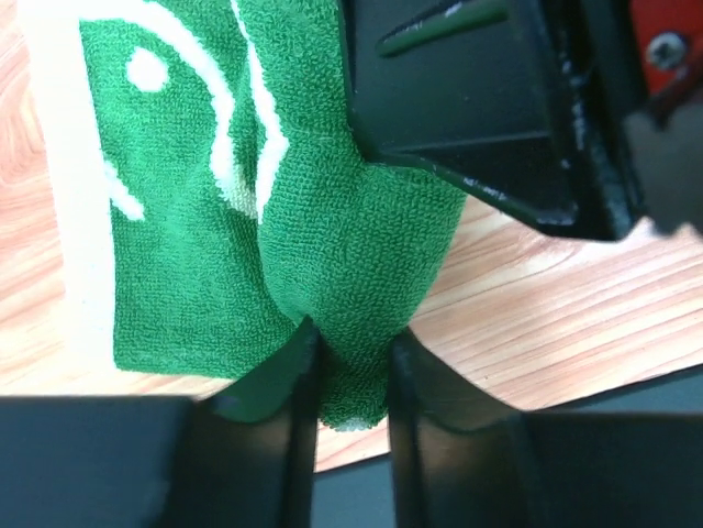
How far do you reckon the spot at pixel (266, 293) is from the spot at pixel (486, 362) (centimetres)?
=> About 8 cm
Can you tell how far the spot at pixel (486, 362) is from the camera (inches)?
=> About 6 in
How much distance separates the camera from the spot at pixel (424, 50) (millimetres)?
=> About 65 mm
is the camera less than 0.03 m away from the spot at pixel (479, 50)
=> No
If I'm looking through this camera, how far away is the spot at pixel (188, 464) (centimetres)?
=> About 4 cm
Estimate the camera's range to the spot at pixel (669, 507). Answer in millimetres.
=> About 29 mm
